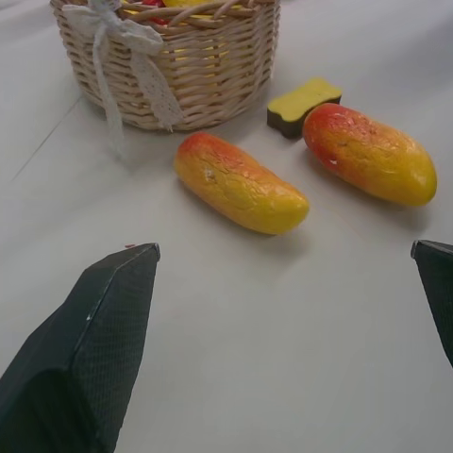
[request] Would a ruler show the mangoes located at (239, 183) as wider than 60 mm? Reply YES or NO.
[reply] NO
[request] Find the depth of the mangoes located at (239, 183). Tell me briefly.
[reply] About 238 mm.
